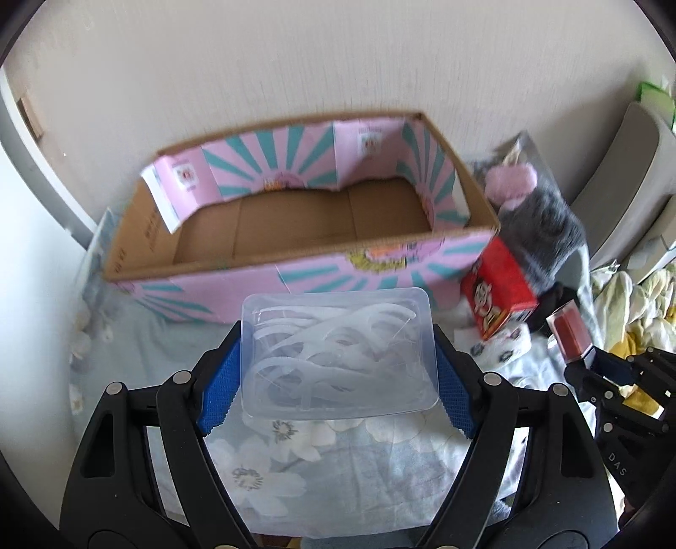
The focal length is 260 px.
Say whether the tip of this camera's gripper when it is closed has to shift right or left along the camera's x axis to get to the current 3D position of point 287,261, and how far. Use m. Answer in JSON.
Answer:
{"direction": "left", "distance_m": 0.032}

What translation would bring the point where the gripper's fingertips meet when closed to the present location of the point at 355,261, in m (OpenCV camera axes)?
(0.013, -0.036, 0.046)

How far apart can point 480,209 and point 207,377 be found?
0.20 meters

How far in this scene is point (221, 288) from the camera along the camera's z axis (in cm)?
18.5

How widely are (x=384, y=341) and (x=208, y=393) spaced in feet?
0.23

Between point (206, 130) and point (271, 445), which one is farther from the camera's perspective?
point (206, 130)

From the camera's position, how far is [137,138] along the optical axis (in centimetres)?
24.0

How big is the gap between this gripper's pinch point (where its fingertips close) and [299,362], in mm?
34

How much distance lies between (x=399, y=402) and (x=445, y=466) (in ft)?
0.43

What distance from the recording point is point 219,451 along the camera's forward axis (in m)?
0.16

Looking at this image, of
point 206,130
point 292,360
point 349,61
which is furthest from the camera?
point 206,130

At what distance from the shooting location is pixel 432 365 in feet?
0.32

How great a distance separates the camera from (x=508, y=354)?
17.4 centimetres

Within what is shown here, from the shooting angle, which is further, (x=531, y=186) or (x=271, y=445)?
(x=531, y=186)

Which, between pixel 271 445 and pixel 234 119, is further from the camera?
pixel 234 119

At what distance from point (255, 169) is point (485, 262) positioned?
0.880ft

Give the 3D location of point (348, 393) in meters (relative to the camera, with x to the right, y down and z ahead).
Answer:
(0.005, 0.053, 0.096)

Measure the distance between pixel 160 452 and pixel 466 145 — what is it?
492 mm

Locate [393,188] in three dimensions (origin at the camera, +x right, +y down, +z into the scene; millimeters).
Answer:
(70, -92, 305)

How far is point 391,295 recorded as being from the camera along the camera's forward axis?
0.375 ft

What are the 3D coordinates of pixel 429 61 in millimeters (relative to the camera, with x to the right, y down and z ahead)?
(97, -211, 200)

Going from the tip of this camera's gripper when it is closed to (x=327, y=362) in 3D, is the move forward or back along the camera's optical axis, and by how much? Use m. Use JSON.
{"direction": "back", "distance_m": 0.030}

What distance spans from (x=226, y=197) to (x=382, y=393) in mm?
312

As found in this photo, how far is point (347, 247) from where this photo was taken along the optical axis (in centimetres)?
16.5

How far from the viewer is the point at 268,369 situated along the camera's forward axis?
99mm

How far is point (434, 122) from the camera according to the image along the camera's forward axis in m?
0.27

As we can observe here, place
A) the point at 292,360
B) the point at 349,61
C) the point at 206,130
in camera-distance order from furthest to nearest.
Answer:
1. the point at 206,130
2. the point at 349,61
3. the point at 292,360
